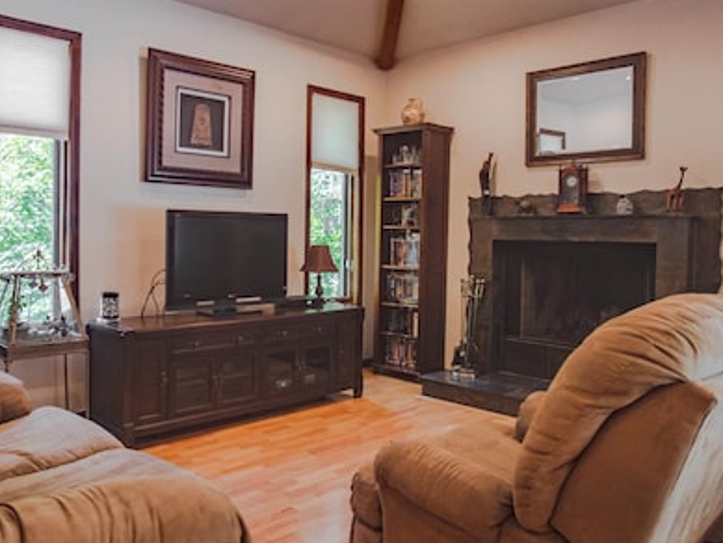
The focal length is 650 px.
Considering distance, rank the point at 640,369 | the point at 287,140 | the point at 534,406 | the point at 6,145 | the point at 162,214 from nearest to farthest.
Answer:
the point at 640,369
the point at 534,406
the point at 6,145
the point at 162,214
the point at 287,140

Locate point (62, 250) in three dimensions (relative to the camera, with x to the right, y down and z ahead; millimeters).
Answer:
(-1955, -140, 4093)

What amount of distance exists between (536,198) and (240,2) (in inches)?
110

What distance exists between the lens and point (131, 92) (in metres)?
4.35

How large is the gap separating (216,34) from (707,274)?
3.90 meters

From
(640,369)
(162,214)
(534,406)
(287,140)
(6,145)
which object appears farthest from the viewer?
(287,140)

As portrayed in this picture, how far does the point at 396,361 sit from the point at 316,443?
81.5 inches

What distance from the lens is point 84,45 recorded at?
411 cm

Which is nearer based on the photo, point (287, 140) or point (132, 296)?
point (132, 296)

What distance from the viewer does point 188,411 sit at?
4.02 meters

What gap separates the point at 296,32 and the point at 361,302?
252cm

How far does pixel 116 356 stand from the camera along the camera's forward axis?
12.3ft

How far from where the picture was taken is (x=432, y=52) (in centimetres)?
598

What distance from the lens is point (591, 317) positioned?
17.2 feet

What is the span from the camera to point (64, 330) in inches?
148

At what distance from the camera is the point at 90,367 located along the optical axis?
3986 millimetres

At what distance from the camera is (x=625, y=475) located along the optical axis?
1521mm

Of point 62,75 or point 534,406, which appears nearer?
point 534,406

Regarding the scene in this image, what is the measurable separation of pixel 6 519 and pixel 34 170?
3.27 metres

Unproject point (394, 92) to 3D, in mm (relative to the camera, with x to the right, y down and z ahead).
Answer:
(314, -1748, 6293)

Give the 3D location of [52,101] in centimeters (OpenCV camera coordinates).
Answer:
(-197, -109, 398)

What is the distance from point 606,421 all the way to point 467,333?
4.11m
